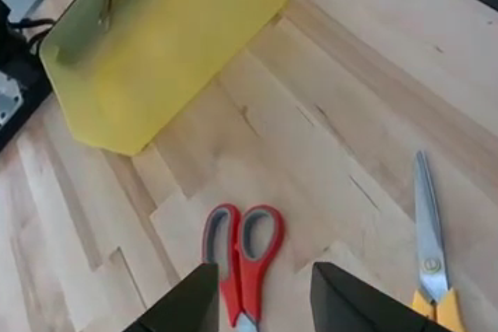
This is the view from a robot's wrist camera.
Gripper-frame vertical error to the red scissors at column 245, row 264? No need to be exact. Down 11cm.
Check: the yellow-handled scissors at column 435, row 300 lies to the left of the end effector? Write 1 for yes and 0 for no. 0
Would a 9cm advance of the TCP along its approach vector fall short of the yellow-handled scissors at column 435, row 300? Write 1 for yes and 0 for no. 1
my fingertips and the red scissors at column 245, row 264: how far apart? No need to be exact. 25cm.
